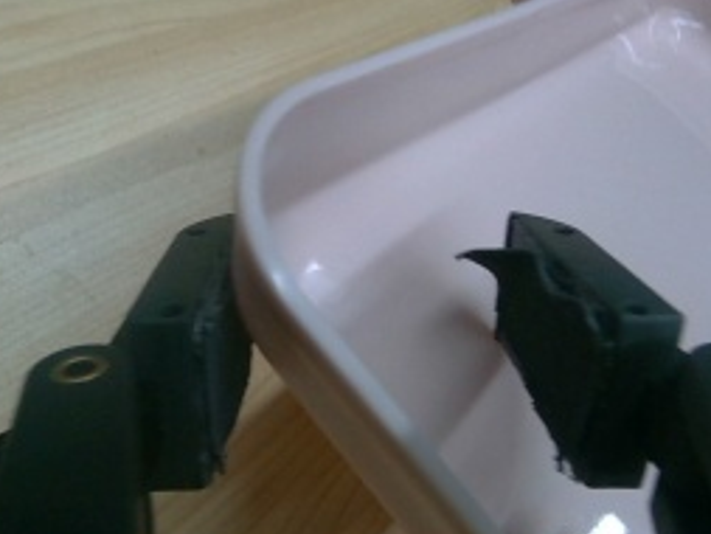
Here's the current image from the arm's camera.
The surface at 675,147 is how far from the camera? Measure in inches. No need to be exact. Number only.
8
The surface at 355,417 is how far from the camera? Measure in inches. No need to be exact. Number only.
3
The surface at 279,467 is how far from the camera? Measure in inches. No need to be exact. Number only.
7
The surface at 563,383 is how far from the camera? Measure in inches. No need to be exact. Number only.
4
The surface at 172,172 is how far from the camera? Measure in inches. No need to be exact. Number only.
7
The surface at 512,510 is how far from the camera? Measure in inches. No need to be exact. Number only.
5
